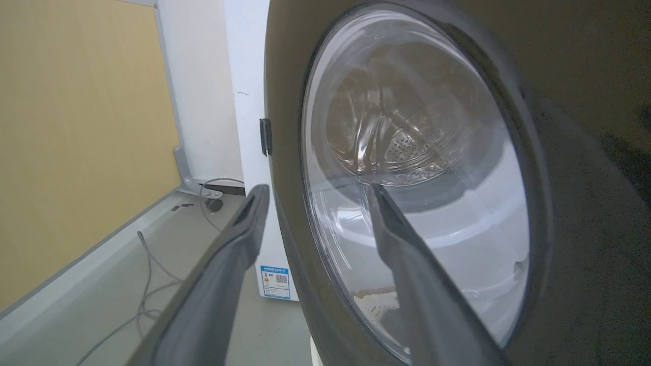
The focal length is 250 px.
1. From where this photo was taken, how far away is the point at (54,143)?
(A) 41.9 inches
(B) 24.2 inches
(B) 24.2 inches
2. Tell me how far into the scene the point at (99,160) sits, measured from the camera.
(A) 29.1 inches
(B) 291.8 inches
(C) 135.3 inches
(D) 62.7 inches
(A) 29.1 inches
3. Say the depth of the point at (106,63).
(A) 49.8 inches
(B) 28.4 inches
(B) 28.4 inches
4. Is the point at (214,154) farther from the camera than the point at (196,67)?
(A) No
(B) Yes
(B) Yes
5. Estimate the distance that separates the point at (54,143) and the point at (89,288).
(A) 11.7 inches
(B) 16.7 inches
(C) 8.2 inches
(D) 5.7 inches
(B) 16.7 inches
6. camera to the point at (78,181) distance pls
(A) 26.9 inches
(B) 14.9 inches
(A) 26.9 inches
